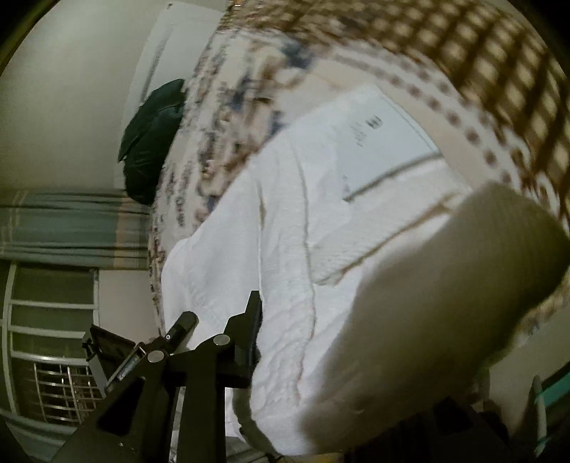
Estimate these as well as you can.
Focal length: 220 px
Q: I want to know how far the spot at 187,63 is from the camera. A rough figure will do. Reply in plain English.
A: Looking through the camera, the spot at 187,63 is about 149cm away.
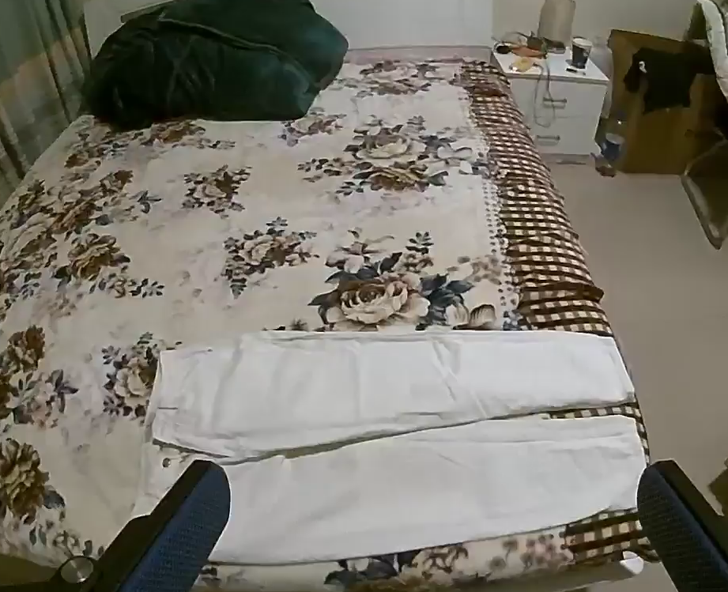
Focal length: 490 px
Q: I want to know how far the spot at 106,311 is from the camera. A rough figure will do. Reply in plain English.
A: Looking through the camera, the spot at 106,311 is about 95cm away.
